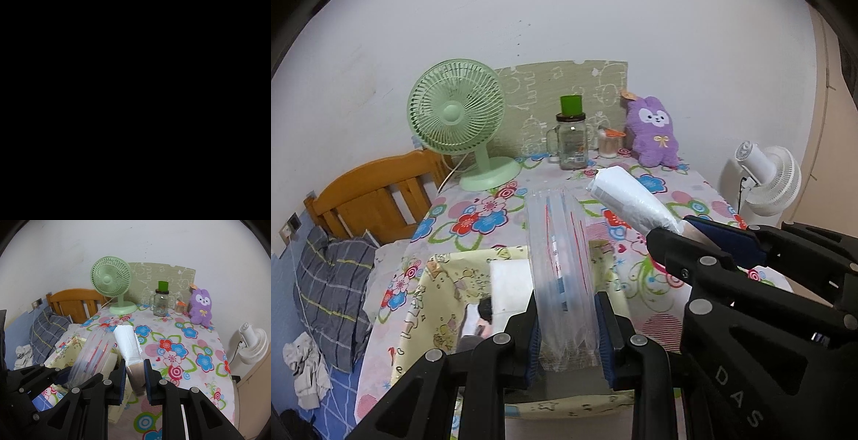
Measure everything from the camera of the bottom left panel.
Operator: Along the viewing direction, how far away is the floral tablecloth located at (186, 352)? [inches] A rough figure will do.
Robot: 14
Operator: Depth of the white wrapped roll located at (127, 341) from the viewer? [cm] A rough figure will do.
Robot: 13
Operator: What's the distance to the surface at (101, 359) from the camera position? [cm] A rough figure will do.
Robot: 14
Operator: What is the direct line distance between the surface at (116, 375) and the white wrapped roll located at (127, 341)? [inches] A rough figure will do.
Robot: 2
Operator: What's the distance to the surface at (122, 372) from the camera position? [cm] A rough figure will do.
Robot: 9
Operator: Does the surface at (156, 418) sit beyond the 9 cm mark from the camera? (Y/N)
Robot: Y
